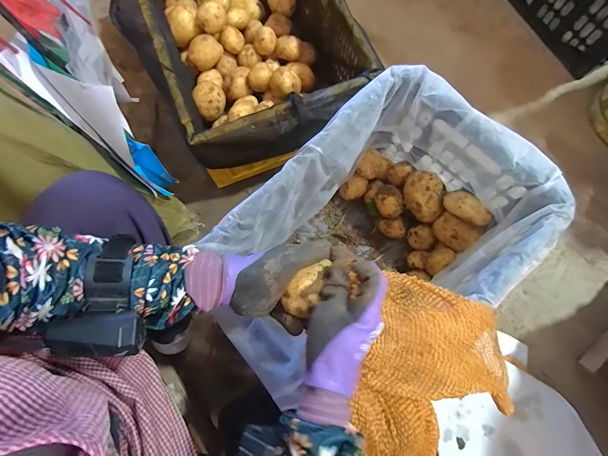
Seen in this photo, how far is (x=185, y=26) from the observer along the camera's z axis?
29.64 inches

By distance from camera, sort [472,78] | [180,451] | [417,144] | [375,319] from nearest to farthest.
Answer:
[375,319] < [180,451] < [417,144] < [472,78]

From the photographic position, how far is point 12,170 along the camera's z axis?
424 millimetres

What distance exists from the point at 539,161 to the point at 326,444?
49.4cm

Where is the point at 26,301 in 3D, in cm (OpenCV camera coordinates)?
(-22.1, 5.8, 25.5)

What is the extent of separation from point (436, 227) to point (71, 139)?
655 millimetres

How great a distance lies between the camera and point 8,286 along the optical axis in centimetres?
23.8

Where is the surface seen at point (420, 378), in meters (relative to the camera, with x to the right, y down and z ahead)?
(0.136, 0.176, 0.375)

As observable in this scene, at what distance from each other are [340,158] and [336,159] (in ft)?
0.038

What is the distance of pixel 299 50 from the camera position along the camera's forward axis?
77.8cm

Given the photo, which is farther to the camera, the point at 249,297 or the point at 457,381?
the point at 457,381

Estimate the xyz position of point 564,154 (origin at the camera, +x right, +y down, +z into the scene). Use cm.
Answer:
(64.8, -18.3, 79.8)

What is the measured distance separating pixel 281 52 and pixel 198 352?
0.717 metres

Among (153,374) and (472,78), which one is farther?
(472,78)

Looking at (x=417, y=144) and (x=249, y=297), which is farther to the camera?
(x=417, y=144)

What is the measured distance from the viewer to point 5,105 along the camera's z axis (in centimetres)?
38.7

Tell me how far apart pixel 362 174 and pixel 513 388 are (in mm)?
522

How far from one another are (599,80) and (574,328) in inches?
26.09

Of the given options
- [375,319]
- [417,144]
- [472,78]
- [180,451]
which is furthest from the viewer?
[472,78]

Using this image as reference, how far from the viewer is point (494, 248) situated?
0.517 metres

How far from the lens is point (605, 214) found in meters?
0.775

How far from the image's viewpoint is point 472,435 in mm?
606

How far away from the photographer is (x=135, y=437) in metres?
0.343
